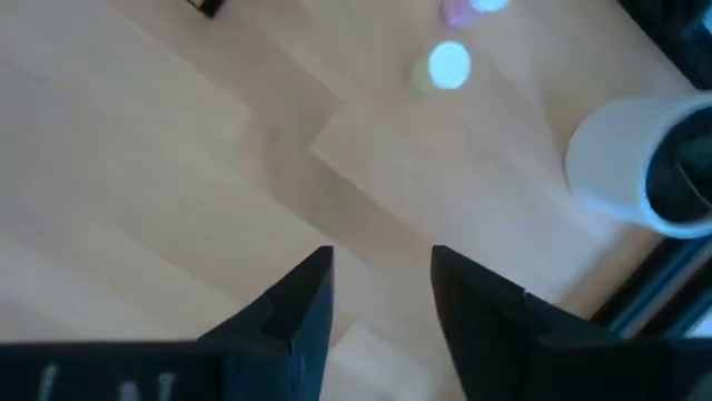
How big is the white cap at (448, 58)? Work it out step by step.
Physical size ≈ 2.7 cm
Opposite edges: (448, 41), (448, 88)
Size in the image = 88 − 41 = 47 px
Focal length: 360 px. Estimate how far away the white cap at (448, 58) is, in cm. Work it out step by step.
Distance = focal length × physical size ÷ size in the image = 360 × 2.7 ÷ 47 = 20.7 cm
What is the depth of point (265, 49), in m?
0.264
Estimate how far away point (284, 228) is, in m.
0.297
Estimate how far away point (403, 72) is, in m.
0.276
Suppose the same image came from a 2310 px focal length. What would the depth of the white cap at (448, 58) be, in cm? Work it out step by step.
Distance = focal length × physical size ÷ size in the image = 2310 × 2.7 ÷ 47 = 132.7 cm
